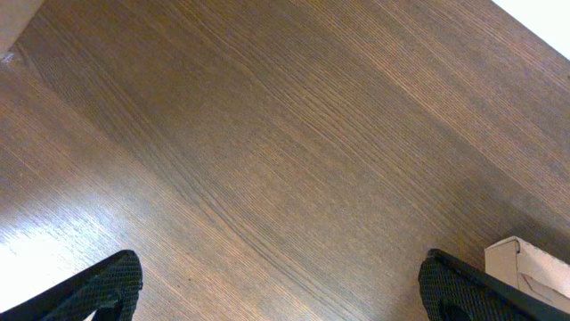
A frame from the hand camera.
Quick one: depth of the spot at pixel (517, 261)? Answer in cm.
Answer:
30.2
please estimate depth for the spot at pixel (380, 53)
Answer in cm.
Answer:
35.2
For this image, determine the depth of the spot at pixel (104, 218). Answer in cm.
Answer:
36.8
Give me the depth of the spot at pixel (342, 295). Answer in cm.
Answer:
35.7
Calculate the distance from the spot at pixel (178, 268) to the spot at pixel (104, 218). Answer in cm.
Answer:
11.6
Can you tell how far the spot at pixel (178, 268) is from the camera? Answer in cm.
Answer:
36.5
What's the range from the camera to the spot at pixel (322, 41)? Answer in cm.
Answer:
35.5
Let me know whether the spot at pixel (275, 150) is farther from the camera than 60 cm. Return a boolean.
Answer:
false
